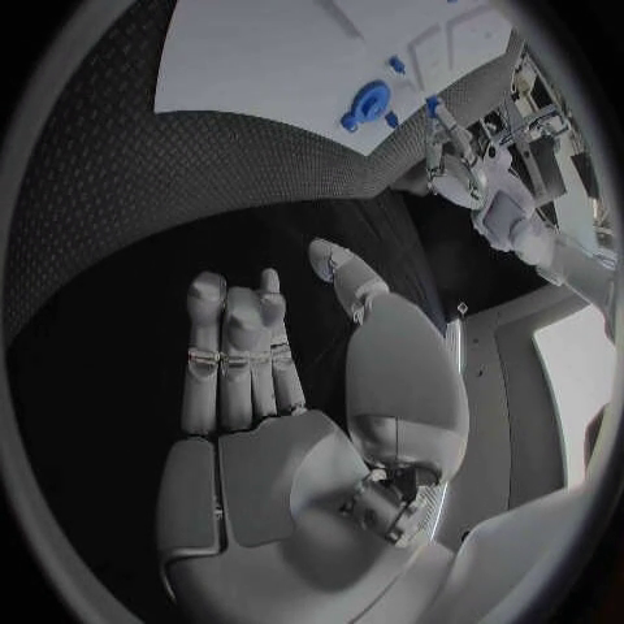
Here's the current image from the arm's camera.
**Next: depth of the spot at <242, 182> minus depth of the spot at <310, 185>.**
-12 centimetres

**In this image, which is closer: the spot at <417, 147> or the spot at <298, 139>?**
the spot at <298, 139>

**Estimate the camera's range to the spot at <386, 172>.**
47 centimetres

